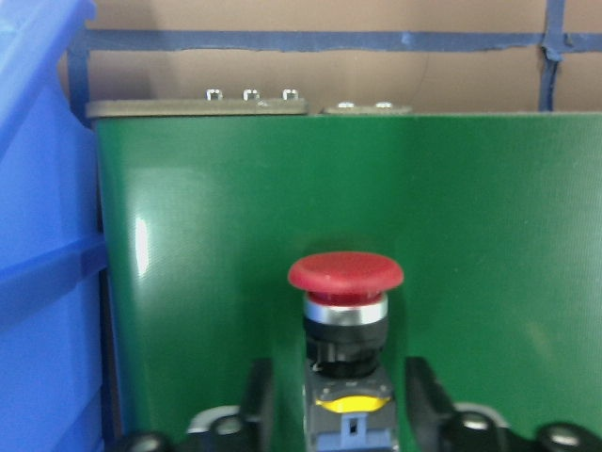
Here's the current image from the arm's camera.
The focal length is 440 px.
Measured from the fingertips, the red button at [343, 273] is 0.05 metres away.
